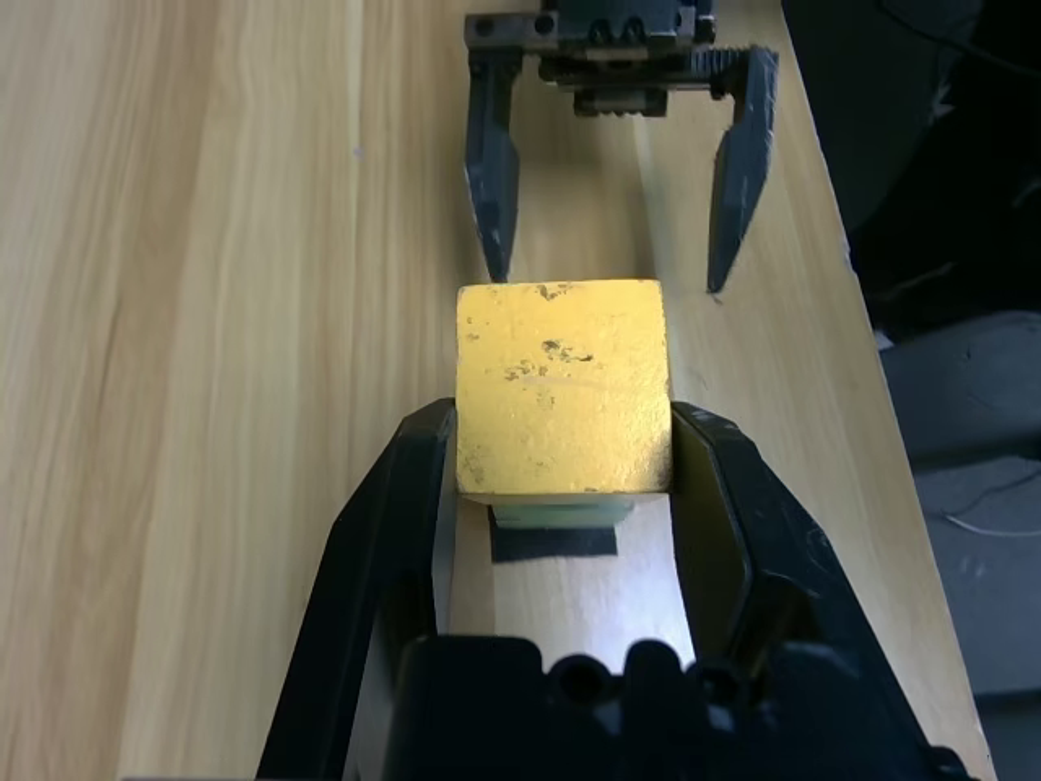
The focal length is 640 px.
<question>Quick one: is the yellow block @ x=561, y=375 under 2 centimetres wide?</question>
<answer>No.</answer>
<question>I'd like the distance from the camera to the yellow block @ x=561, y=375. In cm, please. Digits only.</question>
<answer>11</answer>
